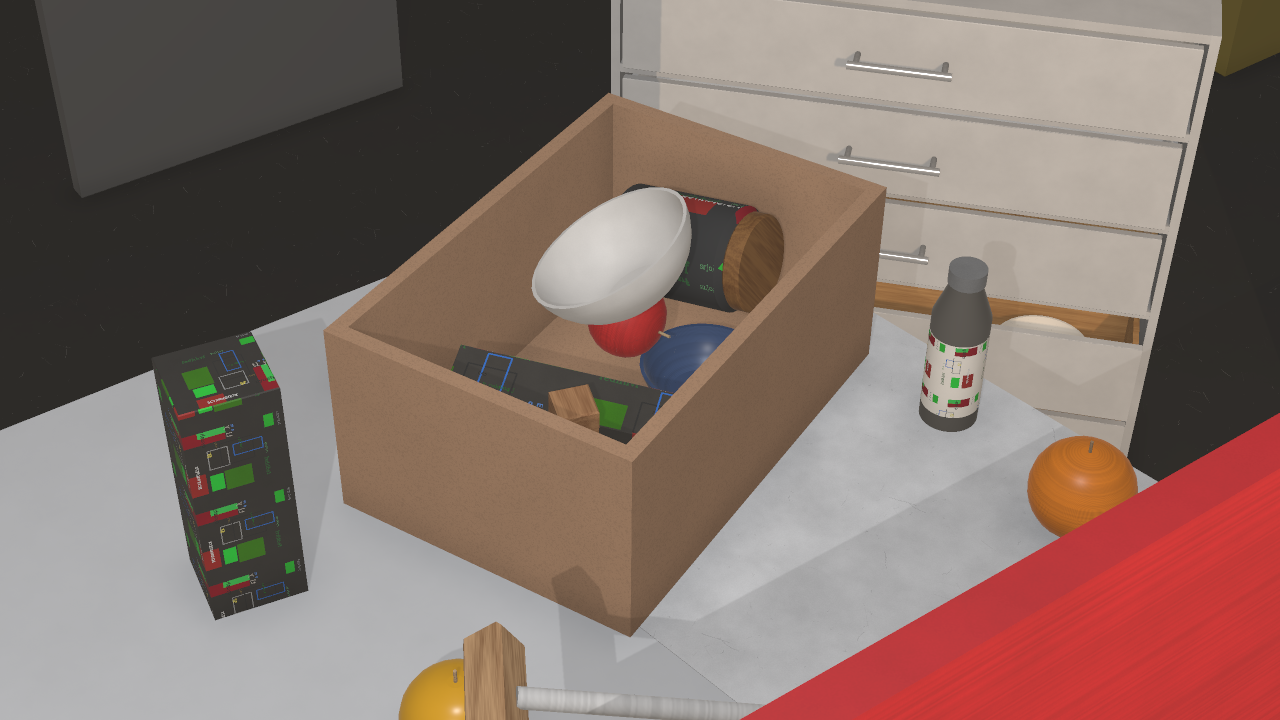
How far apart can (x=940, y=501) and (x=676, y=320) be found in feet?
0.976

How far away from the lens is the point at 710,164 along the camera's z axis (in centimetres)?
162.2

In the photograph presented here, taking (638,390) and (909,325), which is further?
(909,325)

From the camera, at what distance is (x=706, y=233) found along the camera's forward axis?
1.561 meters

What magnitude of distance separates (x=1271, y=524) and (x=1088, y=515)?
73.4 centimetres

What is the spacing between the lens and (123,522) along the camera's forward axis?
149.5 cm

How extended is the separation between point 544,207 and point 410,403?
10.65 inches

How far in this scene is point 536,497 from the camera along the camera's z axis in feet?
4.521

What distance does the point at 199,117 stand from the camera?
11.145 feet

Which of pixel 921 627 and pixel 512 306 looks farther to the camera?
pixel 512 306

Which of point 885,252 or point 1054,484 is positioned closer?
point 1054,484

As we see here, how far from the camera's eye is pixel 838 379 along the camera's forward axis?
5.294 ft

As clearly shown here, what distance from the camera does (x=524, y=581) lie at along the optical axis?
1.441 meters

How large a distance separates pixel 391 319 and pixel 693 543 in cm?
27.8

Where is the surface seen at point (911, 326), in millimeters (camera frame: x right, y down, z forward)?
(369, -45, 2671)

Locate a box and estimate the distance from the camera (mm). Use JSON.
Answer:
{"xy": [232, 472], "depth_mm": 1343}

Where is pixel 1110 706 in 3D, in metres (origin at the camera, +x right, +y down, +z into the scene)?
(0.172, 0.126, 0.718)

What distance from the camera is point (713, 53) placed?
2536mm
